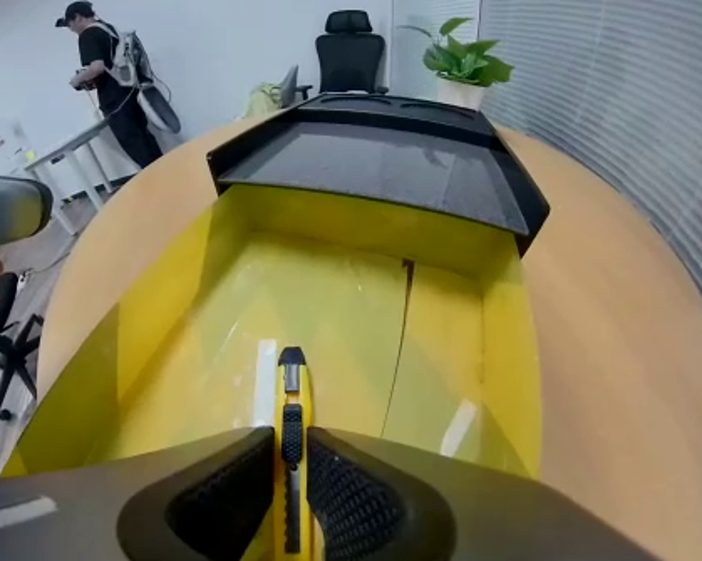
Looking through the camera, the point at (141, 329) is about 11.3 cm away.
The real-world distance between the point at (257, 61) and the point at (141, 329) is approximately 246.0 cm.
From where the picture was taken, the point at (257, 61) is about 163.3 cm away.
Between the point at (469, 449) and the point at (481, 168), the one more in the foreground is the point at (469, 449).
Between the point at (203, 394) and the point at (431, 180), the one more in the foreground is the point at (203, 394).
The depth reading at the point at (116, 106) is 122.1 cm.
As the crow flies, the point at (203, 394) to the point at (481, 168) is 24.3 cm.
